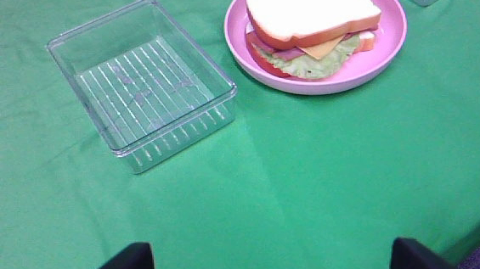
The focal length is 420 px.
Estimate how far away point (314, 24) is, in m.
0.456
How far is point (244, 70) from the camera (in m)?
0.473
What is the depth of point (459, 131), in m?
0.432
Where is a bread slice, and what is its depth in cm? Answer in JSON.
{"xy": [295, 10], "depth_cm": 46.7}
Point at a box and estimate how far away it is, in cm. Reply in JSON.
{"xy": [154, 93], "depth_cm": 47.8}
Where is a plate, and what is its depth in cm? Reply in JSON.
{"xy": [363, 67], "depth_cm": 48.2}
